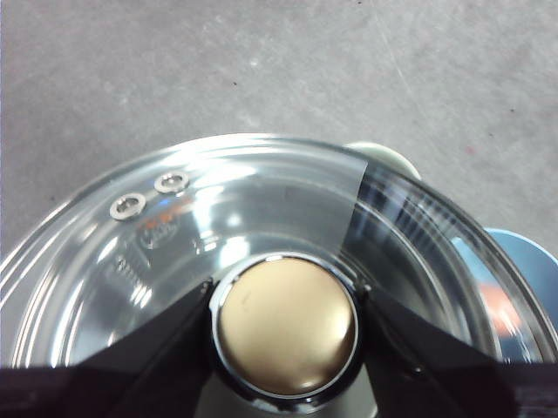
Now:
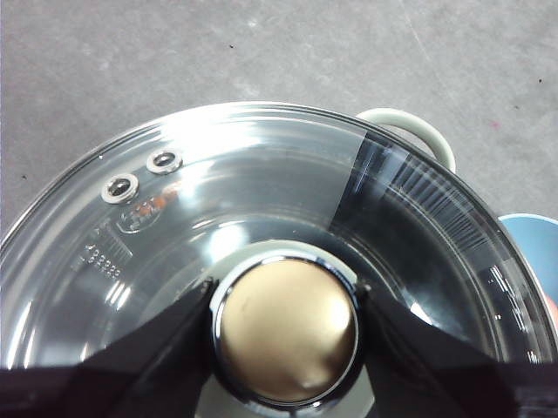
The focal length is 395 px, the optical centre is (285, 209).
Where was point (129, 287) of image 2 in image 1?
[149, 289]
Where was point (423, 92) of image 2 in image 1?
[405, 122]
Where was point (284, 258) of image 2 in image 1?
moved
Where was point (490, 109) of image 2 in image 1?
[466, 136]
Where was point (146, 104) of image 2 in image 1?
[159, 134]
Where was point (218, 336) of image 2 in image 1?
moved
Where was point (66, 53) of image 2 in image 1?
[90, 90]
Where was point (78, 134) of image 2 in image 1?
[101, 161]
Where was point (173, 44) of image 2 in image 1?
[183, 82]
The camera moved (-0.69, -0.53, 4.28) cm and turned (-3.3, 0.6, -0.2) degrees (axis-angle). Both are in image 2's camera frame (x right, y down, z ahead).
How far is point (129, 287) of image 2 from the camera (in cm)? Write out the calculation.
Match in image 1: (149, 289)
Lens distortion: small
Without the rotation = (149, 289) rotated by (3.3, -0.6, 0.2) degrees = (145, 265)
Shift in y = 265 - 287 = -22 px
Pixels from centre = 265 - 209 = 56 px
Depth = (focal length · move down - pixels from centre · move ahead) / shift = (395 · (-0.53) - 56 · 4.28) / (-22) = (-209.35 - 239.68) / (-22) = -449.03 / (-22) = 20.4 cm
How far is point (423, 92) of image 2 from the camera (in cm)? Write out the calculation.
Match in image 1: (405, 122)
Lens distortion: small
Without the rotation = (405, 122) rotated by (3.3, -0.6, 0.2) degrees = (403, 99)
Shift in x = 403 - 423 = -20 px
Pixels from centre = 403 - 285 = 118 px
Depth = (focal length · move right - pixels from centre · move ahead) / shift = (395 · (-0.69) - 118 · 4.28) / (-20) = (-272.55 - 505.04) / (-20) = -777.59 / (-20) = 38.9 cm
